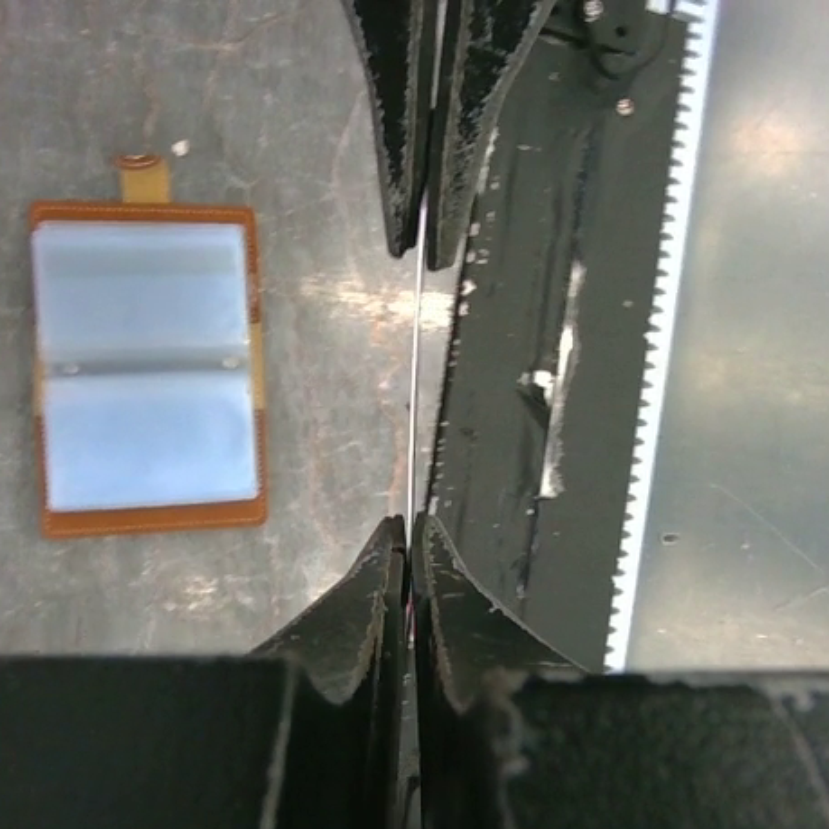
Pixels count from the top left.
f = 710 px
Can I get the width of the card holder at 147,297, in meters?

0.102 meters.

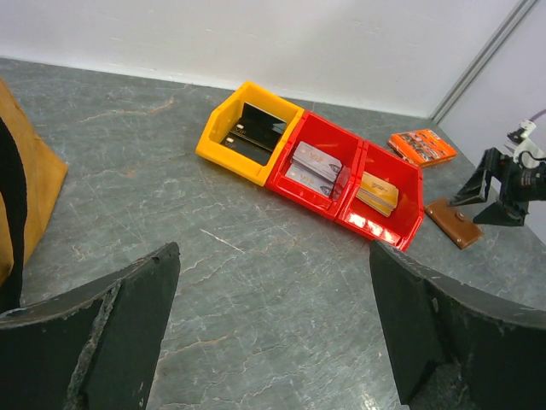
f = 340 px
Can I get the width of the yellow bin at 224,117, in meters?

0.121 meters.

